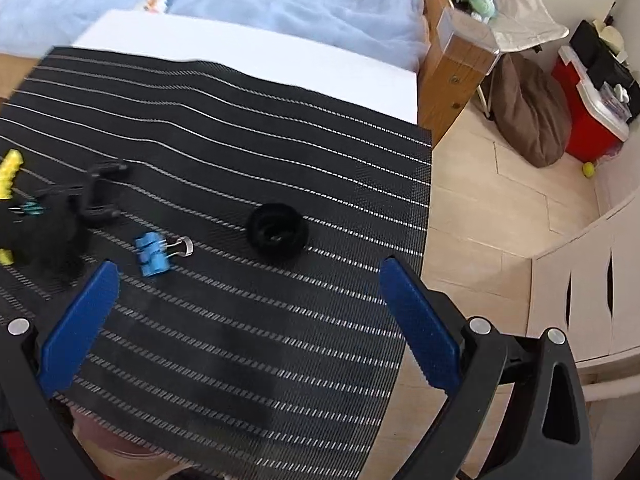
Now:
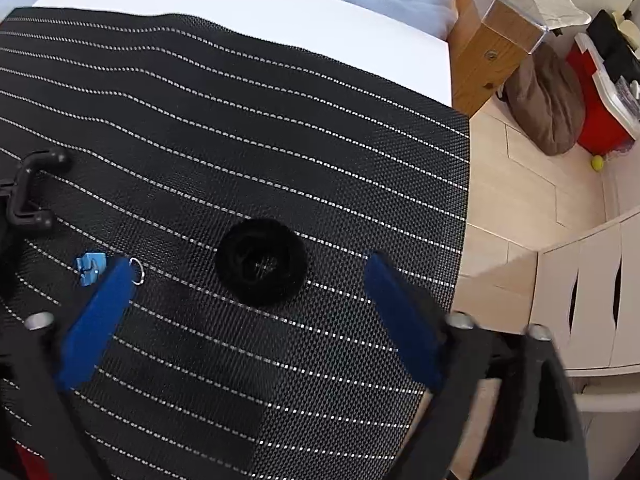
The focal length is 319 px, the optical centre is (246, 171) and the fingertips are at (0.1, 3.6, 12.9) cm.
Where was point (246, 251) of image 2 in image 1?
[265, 226]
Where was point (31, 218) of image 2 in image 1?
[100, 210]
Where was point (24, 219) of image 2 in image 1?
[93, 211]
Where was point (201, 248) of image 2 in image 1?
[232, 228]
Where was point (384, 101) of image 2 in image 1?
[363, 123]
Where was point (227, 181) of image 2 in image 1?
[250, 183]
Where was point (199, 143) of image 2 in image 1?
[227, 157]
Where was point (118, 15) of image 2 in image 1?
[151, 59]
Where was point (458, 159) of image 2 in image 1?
[422, 163]
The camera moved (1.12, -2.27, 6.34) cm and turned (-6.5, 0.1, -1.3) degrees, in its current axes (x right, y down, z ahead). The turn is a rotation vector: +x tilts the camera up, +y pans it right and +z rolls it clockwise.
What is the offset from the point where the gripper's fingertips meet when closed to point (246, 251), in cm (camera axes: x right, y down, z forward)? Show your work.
In image 1: (265, 226)
Lens distortion: small
Corrected for the turn = (265, 226) rotated by (6.5, -0.1, 1.3) degrees = (263, 190)
Shift in y = 190 - 251 = -61 px
Pixels from centre = 190 - 171 = 19 px
Depth = (focal length * move down - pixels from centre * move ahead) / shift = (319 * (-2.27) - 19 * 6.34) / (-61) = (-724.13 - 120.46) / (-61) = -844.59 / (-61) = 13.8 cm
Right of the camera = (x - centre x) * depth / focal length = (246 - 246) * 13.8 / 319 = 0.0 cm
Down from the camera = (y - centre y) * depth / focal length = (251 - 171) * 13.8 / 319 = 3.5 cm
From the fingertips = (right, down, depth) - fingertips = (0.0, 3.5, 13.8) - (0.1, 3.6, 12.9) = (-0.1, -0.1, 0.9) cm
Between the fingers? maybe
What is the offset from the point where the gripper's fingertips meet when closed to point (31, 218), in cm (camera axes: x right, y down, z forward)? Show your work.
In image 1: (100, 210)
Lens distortion: too large to triangulate
Estimated depth ≈ 13.5 cm
Right of the camera ≈ -11.1 cm
Down from the camera ≈ 2.4 cm
From the fingertips = (right, down, depth) - fingertips = (-11.1, 2.4, 13.5) - (0.1, 3.6, 12.9) = (-11.2, -1.2, 0.6) cm
Between the fingers? no
